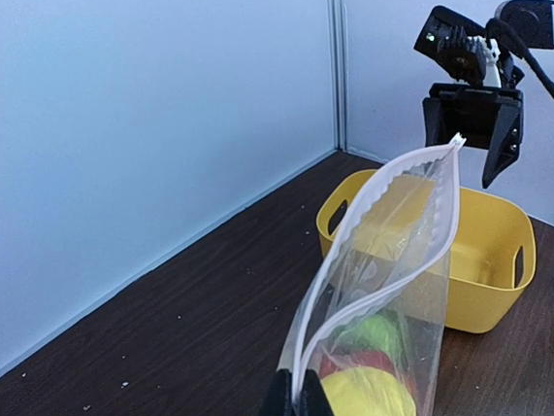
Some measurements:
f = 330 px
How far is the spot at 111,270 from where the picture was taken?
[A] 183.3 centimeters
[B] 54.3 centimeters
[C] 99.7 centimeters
[B]
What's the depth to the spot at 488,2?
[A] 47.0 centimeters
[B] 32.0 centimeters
[A]
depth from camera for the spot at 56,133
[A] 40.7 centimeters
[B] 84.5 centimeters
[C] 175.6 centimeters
[A]
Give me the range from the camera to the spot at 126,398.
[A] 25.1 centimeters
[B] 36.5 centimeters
[B]
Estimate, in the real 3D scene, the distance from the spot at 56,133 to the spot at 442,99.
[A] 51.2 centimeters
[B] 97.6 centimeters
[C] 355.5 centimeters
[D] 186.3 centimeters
[A]
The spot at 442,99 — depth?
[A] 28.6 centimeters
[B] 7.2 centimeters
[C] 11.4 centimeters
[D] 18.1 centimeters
[A]
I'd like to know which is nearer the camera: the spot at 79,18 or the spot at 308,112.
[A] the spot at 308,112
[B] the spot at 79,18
[B]
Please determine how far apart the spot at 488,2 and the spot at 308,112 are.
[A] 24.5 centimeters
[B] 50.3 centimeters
[B]
